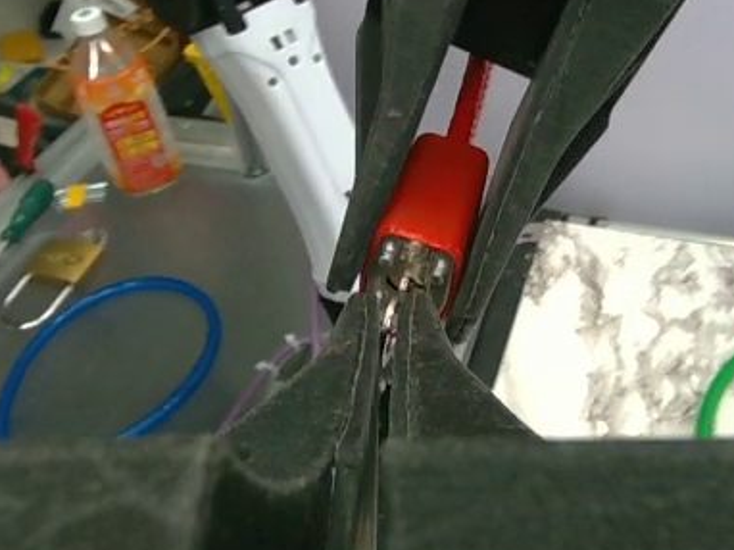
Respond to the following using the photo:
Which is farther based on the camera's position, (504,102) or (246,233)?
(246,233)

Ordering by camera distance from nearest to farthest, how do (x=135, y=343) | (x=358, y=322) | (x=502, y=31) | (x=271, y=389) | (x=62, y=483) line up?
(x=62, y=483) < (x=358, y=322) < (x=502, y=31) < (x=271, y=389) < (x=135, y=343)

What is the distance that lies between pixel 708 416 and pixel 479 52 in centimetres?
47.0

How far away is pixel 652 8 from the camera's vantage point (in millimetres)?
126

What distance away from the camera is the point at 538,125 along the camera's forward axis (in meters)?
0.135

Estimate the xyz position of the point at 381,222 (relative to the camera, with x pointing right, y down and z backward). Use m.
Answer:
(0.003, -0.010, -0.144)

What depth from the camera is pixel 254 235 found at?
789 mm

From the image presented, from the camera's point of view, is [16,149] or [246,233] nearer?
[246,233]

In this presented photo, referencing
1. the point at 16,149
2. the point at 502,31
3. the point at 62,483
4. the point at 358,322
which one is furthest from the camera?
the point at 16,149

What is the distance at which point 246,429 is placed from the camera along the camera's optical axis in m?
0.085

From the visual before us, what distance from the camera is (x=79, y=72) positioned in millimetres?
777

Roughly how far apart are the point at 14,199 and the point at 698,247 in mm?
747

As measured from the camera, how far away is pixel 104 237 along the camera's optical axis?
0.820m

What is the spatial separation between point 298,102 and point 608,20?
0.341m

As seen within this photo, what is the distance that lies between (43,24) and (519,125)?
9.380 ft

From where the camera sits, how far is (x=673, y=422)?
0.572 m

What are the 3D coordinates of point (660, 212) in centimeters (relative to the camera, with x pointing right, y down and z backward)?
(30.1, -6.4, -75.0)

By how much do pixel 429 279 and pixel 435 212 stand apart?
0.014 m

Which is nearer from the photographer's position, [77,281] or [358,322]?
[358,322]

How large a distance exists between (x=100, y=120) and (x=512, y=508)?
81.8 centimetres

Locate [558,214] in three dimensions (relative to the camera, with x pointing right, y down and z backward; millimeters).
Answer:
(198, -63, -765)

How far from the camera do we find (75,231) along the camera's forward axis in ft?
2.740

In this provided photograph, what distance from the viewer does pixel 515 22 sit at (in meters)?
0.173
